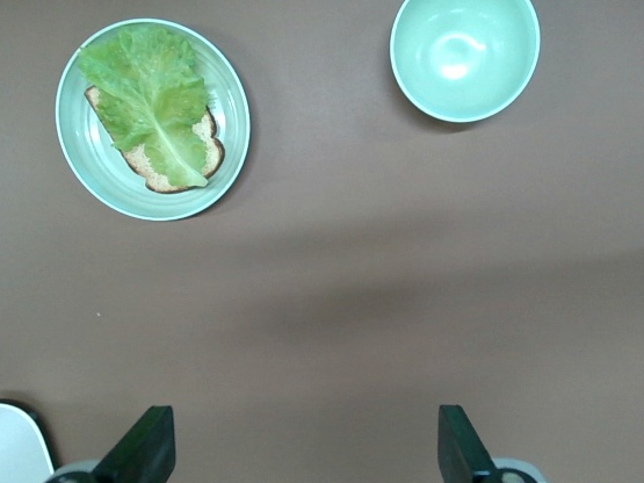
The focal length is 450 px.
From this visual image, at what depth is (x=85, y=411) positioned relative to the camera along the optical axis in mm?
555

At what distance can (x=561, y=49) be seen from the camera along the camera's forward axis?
0.449 metres

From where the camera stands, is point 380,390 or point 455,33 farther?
point 380,390

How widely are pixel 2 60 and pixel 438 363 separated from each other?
1.899 ft

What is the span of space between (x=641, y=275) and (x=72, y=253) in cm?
64.1

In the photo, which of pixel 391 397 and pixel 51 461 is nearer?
pixel 391 397

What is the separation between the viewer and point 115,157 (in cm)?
48.3

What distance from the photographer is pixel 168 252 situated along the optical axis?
0.511 metres

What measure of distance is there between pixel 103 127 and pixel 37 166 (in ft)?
0.316

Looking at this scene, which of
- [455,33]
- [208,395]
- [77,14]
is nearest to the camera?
[455,33]

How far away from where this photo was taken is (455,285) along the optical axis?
1.638ft

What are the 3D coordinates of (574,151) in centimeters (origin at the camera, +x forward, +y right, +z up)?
(46.6, 26.8, 9.5)

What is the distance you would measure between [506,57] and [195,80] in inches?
11.90

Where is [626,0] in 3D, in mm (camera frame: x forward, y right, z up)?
(438, 303, 240)

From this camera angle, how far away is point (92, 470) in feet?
0.380

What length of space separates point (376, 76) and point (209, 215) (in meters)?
0.233

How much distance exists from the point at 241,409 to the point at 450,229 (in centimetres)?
32.5

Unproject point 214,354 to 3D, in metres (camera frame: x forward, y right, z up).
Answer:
(0.531, -0.126, -0.133)

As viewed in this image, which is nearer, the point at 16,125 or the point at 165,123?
the point at 165,123

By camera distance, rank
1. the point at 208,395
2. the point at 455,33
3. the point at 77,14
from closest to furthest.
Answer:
the point at 455,33 < the point at 77,14 < the point at 208,395

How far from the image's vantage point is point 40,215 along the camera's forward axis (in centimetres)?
51.2

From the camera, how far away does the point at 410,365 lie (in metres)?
0.519

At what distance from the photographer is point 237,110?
0.471 meters
